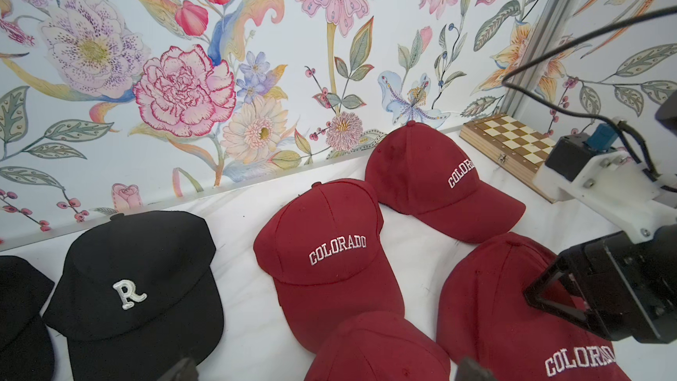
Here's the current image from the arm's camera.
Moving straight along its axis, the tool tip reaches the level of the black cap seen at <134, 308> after 16.5 cm.
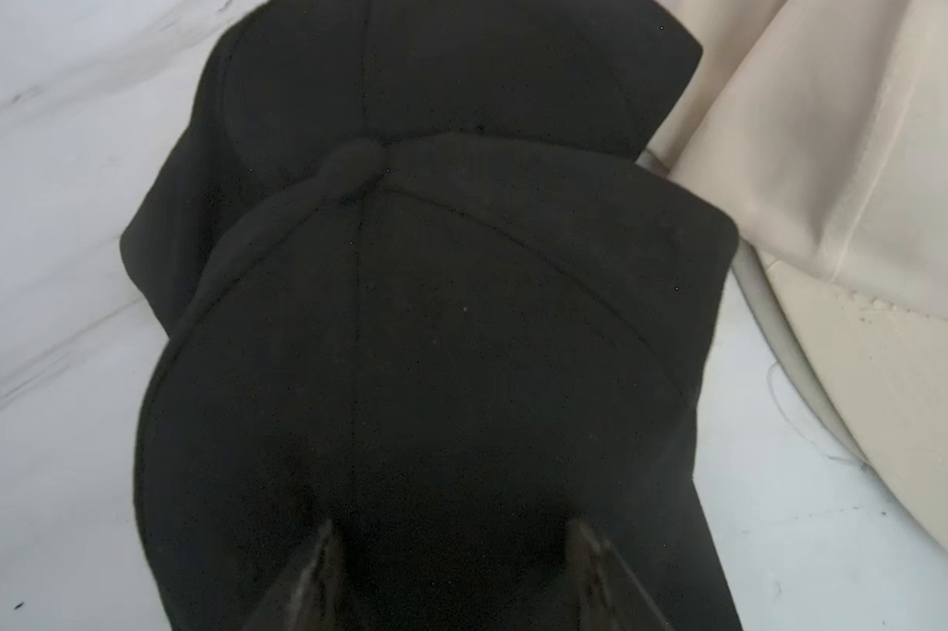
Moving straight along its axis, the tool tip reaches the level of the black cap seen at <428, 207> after 3.2 cm.
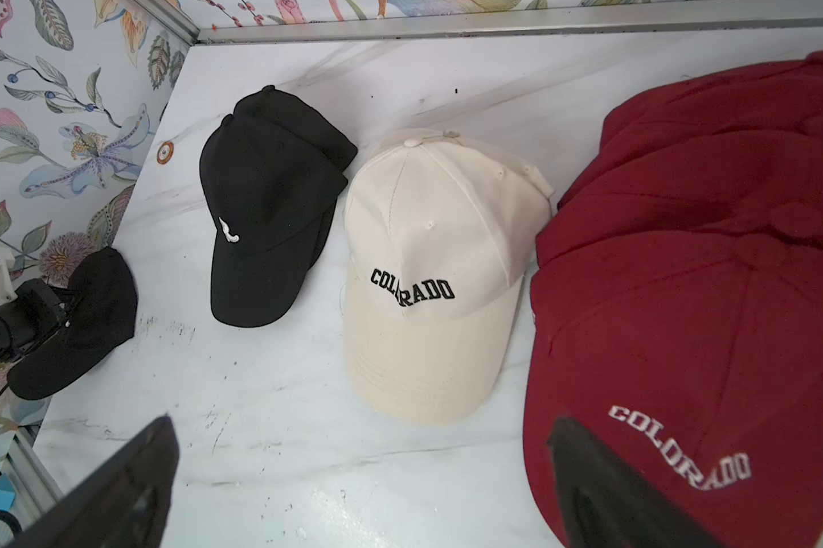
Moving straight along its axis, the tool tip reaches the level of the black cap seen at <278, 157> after 33.4 cm.
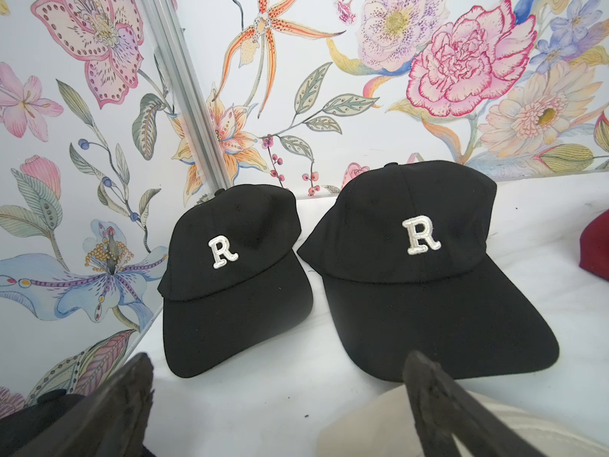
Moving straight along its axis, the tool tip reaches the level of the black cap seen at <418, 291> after 11.3 cm.
